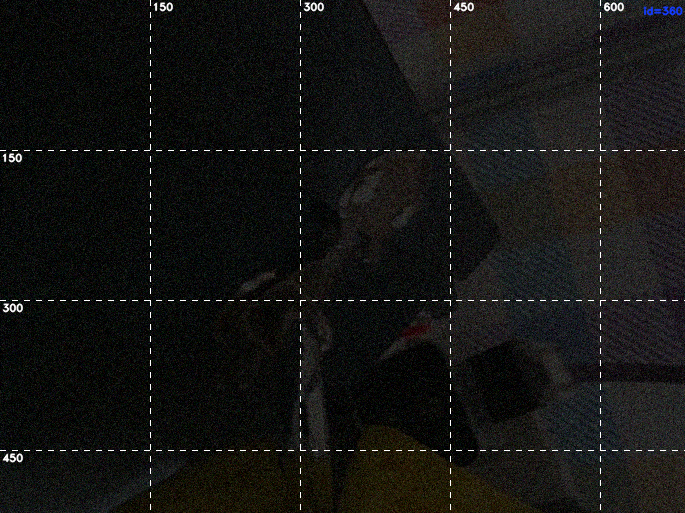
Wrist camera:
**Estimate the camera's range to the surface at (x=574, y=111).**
Relative to the camera, the surface at (x=574, y=111) sits at a depth of 80.4 centimetres.

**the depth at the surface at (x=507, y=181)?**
The depth of the surface at (x=507, y=181) is 81.6 centimetres.

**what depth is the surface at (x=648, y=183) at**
The distance from the camera to the surface at (x=648, y=183) is 75.5 centimetres.

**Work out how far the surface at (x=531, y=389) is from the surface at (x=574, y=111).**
Going straight from the surface at (x=531, y=389) to the surface at (x=574, y=111) covers 69.1 centimetres.

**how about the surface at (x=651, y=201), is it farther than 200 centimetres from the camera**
no

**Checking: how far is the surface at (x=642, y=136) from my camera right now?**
From the viewpoint of this photo, the surface at (x=642, y=136) is 76.9 centimetres away.

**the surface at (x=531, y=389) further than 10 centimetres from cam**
yes

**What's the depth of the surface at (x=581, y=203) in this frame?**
The distance between the lens and the surface at (x=581, y=203) is 77.8 centimetres.

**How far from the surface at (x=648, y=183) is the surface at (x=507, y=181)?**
Going straight from the surface at (x=507, y=181) to the surface at (x=648, y=183) covers 16.4 centimetres.

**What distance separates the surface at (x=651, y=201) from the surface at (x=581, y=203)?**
The vector from the surface at (x=651, y=201) to the surface at (x=581, y=203) has a length of 7.8 centimetres.

